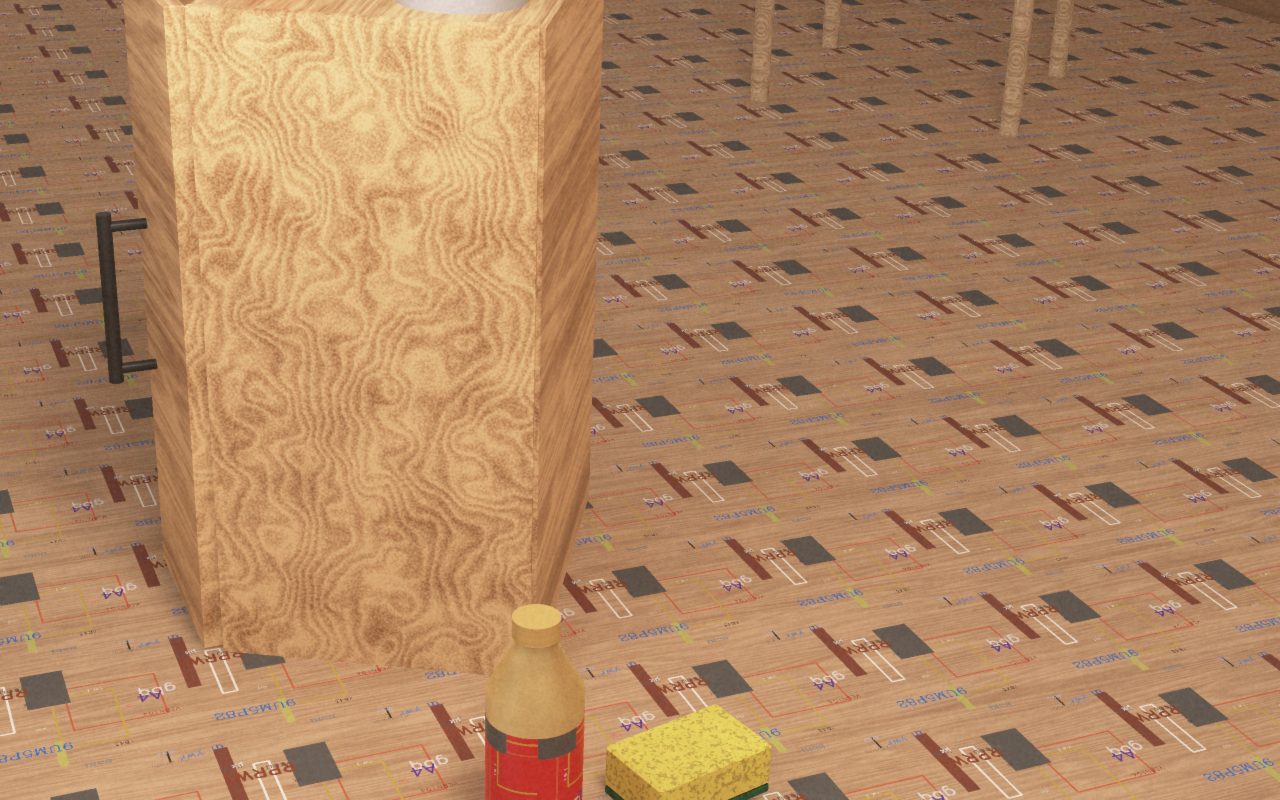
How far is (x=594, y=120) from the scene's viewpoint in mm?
1507

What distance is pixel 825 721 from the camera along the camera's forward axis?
1371 millimetres

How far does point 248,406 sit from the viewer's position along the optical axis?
1343 mm

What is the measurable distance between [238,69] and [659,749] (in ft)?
1.709

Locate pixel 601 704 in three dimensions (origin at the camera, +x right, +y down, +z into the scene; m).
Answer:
(-0.028, 0.218, 1.381)

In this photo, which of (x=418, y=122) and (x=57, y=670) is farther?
(x=57, y=670)

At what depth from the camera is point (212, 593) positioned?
4.625 feet

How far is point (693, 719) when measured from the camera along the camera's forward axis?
1300mm

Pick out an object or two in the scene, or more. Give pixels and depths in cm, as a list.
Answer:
- sponge (690, 760): 125.6 cm

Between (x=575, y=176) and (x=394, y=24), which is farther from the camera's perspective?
(x=575, y=176)

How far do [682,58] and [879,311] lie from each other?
1118 mm

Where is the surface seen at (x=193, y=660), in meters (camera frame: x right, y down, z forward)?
(-0.328, 0.191, 1.414)

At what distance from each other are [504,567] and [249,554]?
18.7 centimetres

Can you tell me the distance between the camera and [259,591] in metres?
1.403

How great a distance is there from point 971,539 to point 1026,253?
0.758m

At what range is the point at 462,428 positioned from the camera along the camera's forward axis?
133.2 centimetres

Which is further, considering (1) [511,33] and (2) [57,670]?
(2) [57,670]

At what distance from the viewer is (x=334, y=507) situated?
1.368 meters
